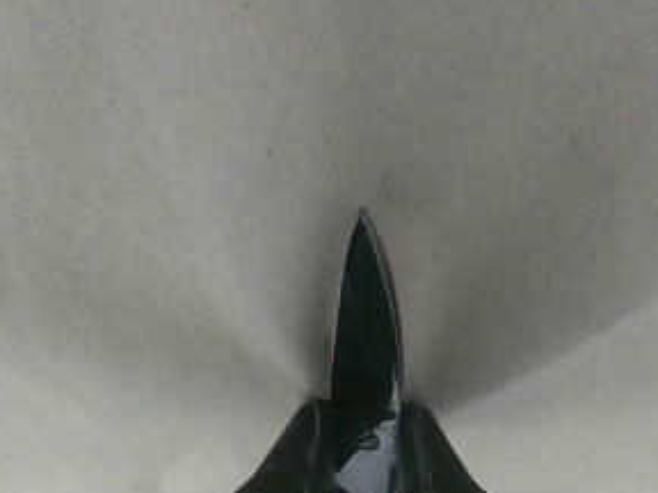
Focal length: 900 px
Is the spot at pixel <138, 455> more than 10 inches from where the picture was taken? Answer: No.
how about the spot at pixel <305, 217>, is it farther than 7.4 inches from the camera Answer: No.
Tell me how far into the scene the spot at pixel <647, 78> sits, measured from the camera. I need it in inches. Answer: Roughly 4.1 inches.
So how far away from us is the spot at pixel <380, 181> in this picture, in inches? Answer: Roughly 4.5 inches.
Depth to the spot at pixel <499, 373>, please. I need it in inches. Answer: Roughly 5.5 inches.
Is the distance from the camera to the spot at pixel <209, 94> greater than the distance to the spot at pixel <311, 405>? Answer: No.
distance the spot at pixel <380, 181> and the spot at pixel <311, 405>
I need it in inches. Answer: Roughly 1.8 inches.
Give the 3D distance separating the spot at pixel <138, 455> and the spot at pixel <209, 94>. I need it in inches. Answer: Roughly 3.0 inches.
